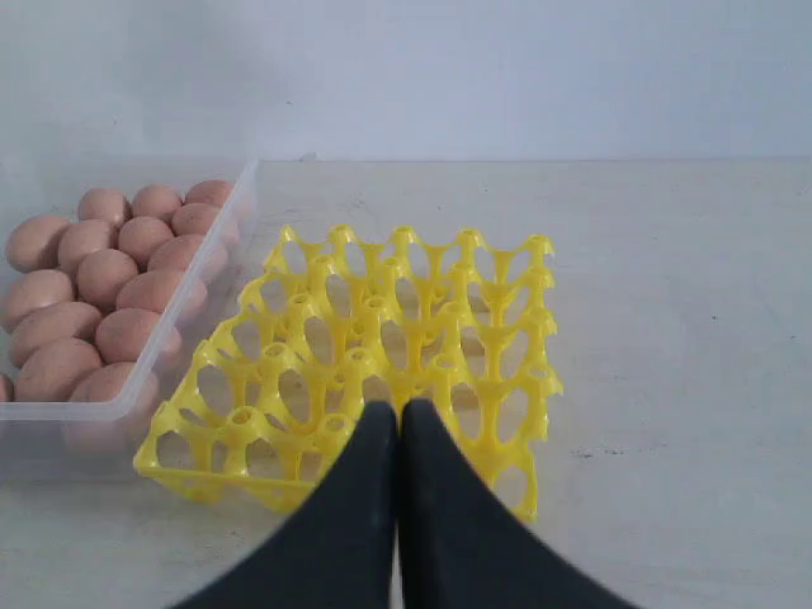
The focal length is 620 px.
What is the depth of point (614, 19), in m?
0.579
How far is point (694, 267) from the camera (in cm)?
49.0
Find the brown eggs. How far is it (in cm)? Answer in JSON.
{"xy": [108, 277], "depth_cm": 43.2}
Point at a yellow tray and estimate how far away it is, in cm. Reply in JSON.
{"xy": [381, 330], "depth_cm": 43.8}
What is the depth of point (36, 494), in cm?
33.2
